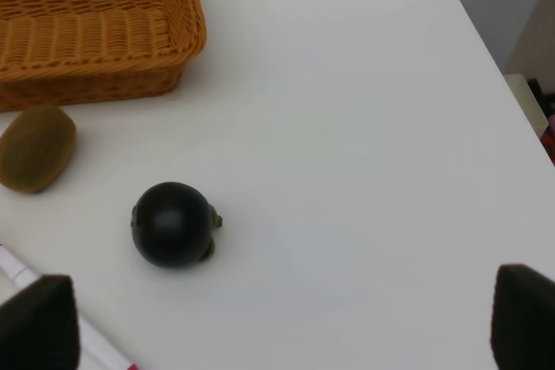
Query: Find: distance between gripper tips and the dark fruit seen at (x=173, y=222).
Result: approx. 27.6 centimetres
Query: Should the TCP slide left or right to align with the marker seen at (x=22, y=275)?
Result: left
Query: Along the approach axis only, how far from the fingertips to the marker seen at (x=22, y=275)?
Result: approx. 24.3 centimetres
